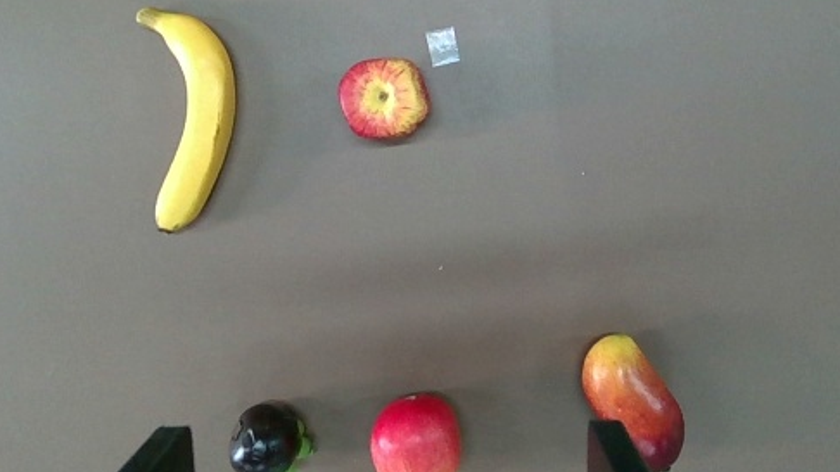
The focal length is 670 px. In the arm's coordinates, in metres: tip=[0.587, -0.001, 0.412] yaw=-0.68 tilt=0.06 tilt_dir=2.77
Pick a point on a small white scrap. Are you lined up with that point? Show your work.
Small white scrap: pixel (445, 45)
Going straight down, the gripper lands at: (455, 205)
Error right in the image ≈ -0.007 m
Error up in the image ≈ 0.136 m
Image right, in the arm's axes = (cos(yaw), sin(yaw)) = (cos(-0.68), sin(-0.68)) = (0.778, -0.629)
Image up, in the arm's axes = (-sin(yaw), cos(yaw)) = (0.629, 0.778)
Move = error right × image right + error up × image up = -0.007 × (0.778, -0.629) + 0.136 × (0.629, 0.778) = (0.080, 0.110) m
New position = tip + move = (0.587, -0.001) + (0.080, 0.110) = (0.667, 0.109) m
Length of the move = √(0.080² + 0.110²) = 0.136 m
Lined up (within 0.02 m)? 0.136 ≥ 0.02, so no
